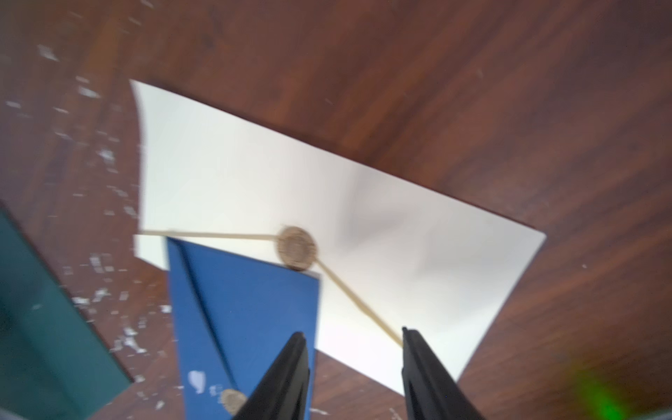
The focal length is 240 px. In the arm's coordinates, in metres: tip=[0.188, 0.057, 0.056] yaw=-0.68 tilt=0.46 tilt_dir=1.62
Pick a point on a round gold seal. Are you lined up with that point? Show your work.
Round gold seal: pixel (296, 247)
Spot straight below the gripper: (367, 296)
Gap right in the image ≈ -0.044 m
Gap up in the image ≈ 0.024 m
Image right, in the arm's axes = (cos(yaw), sin(yaw)) = (cos(-0.68), sin(-0.68)) = (0.778, -0.629)
Image up, in the arm's axes = (-sin(yaw), cos(yaw)) = (0.629, 0.778)
Move = gap right × image right + gap up × image up = -0.044 × (0.778, -0.629) + 0.024 × (0.629, 0.778) = (-0.019, 0.046) m
New position = tip + move = (0.188, 0.057) + (-0.019, 0.046) = (0.169, 0.103) m
Length of the move = √((-0.019)² + 0.046²) = 0.050 m
Lined up (within 0.02 m)? 0.050 ≥ 0.02, so no
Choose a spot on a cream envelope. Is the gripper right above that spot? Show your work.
Cream envelope: pixel (352, 333)
Spot straight below the gripper: (367, 296)
Gap right in the image ≈ -0.010 m
Gap up in the image ≈ -0.023 m
Image right, in the arm's axes = (cos(yaw), sin(yaw)) = (cos(-0.68), sin(-0.68)) = (0.778, -0.629)
Image up, in the arm's axes = (-sin(yaw), cos(yaw)) = (0.629, 0.778)
Move = gap right × image right + gap up × image up = -0.010 × (0.778, -0.629) + (-0.023) × (0.629, 0.778) = (-0.022, -0.012) m
New position = tip + move = (0.188, 0.057) + (-0.022, -0.012) = (0.166, 0.045) m
Length of the move = √((-0.022)² + (-0.012)²) = 0.025 m
Lined up (within 0.02 m)? 0.025 ≥ 0.02, so no
